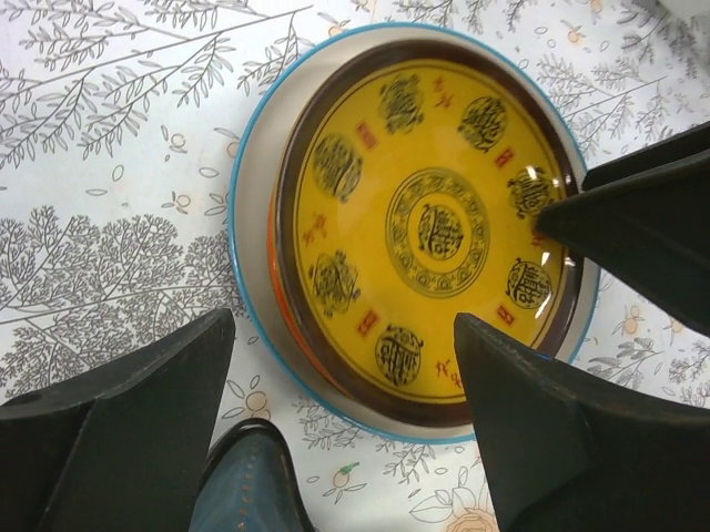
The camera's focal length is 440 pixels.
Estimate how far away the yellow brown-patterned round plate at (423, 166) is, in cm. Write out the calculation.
True span ≈ 14.9 cm
Edges: (410, 41), (442, 426)
Span in pixels = √((442 − 410)² + (426 − 41)²) = 386 px
Distance = focal length × true span ÷ span in pixels = 440 × 14.9 ÷ 386 = 17.0 cm
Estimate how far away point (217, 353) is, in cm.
13.5
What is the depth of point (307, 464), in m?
0.21
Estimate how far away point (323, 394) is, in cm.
17.9
